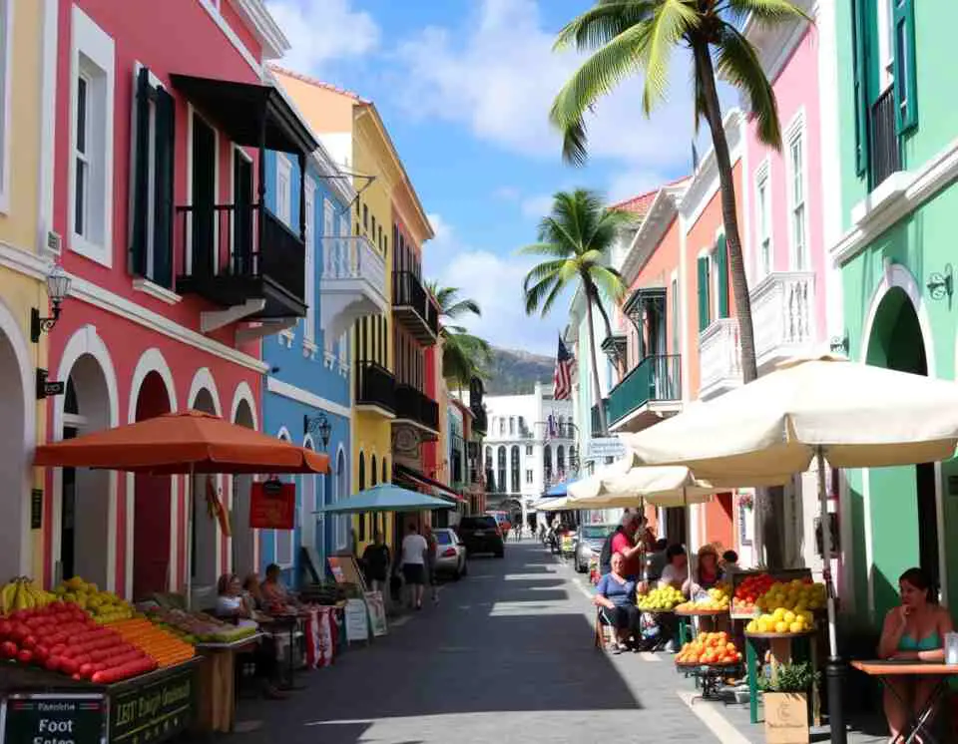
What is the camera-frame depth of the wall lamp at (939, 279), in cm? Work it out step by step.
Edges: (948, 263), (948, 299)
Real size across the view ≈ 27.8 cm
Size in the image = 299 - 263 = 36 px
Focal length ≈ 1360 px
Depth = focal length * real size / size in the image = 1360 * 27.8 / 36 = 1050.2 cm
